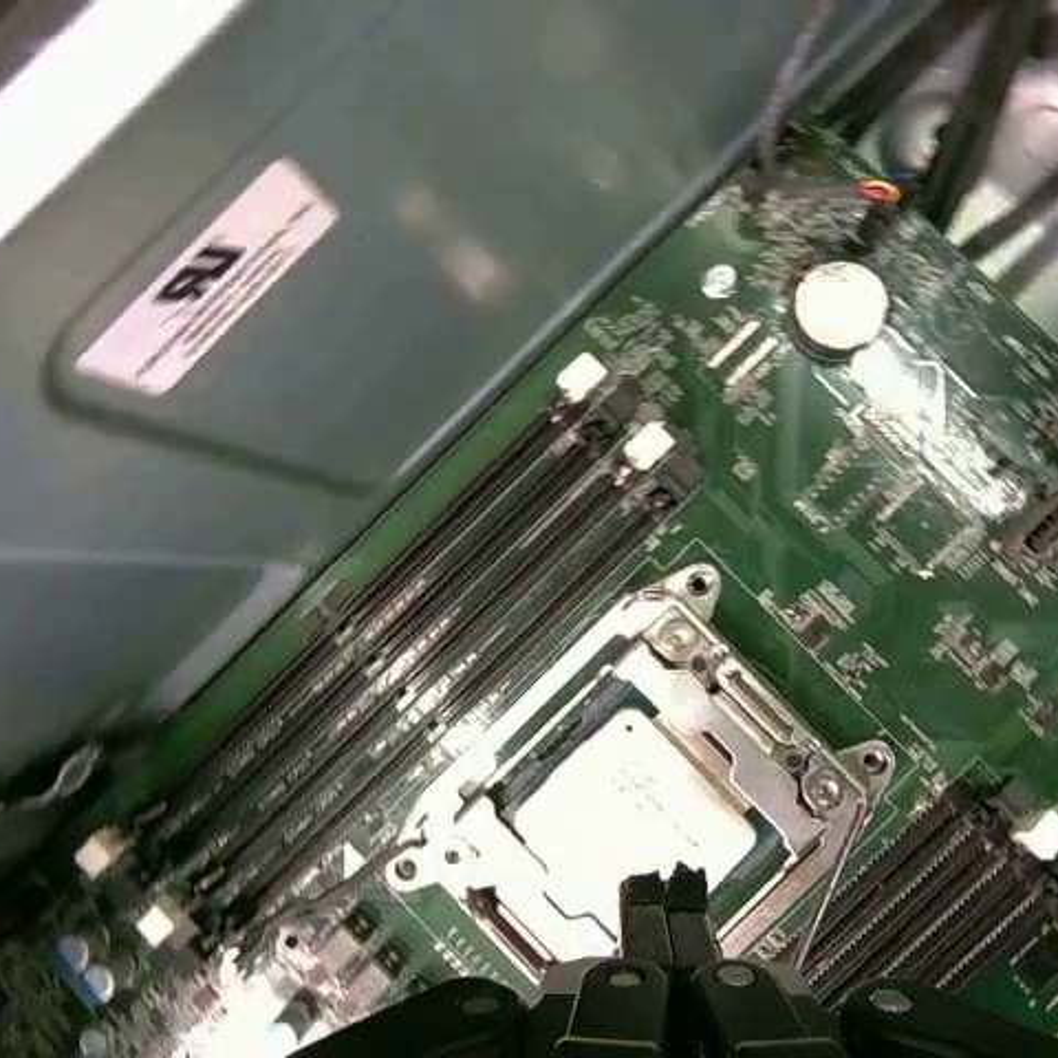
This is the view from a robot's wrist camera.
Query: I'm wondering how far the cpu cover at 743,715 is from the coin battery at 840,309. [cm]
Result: Around 9cm, point to point.
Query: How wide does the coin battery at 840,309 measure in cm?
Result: I'd put it at 2cm.
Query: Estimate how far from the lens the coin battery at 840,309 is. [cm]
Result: Somewhere near 19cm.
